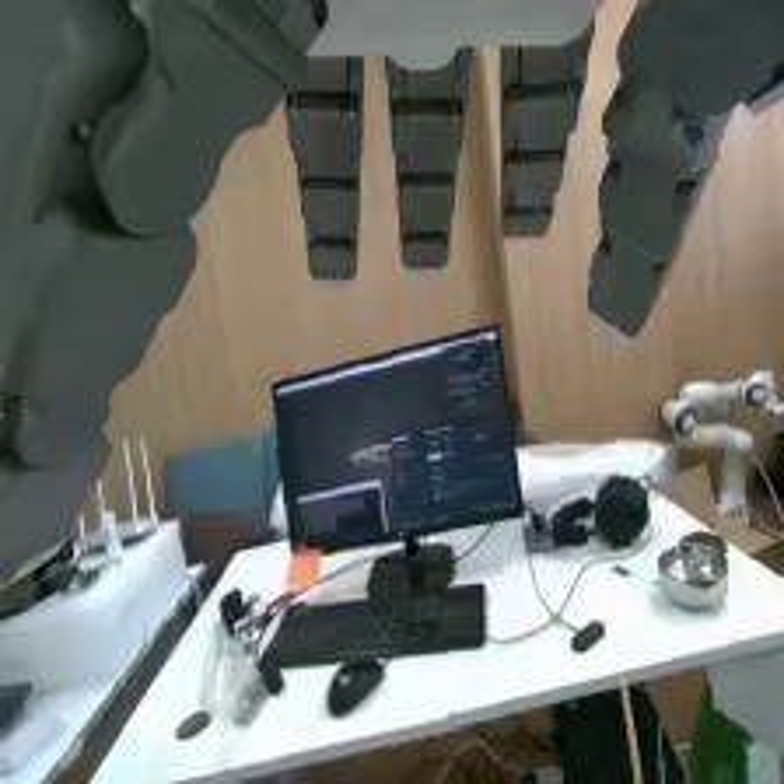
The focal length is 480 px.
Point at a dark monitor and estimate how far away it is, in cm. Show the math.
Location: (414, 442)
Edges: (282, 460), (513, 423)
Size in the image = sqrt((513 - 282)^2 + (460 - 423)^2) = 234 px
Real size ≈ 53.7 cm
Distance = focal length * real size / size in the image = 480 * 53.7 / 234 = 110.2 cm
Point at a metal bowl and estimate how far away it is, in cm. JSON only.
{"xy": [694, 572], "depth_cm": 81.7}
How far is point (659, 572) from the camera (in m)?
0.843
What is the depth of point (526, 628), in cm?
86.3
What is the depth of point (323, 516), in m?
1.116
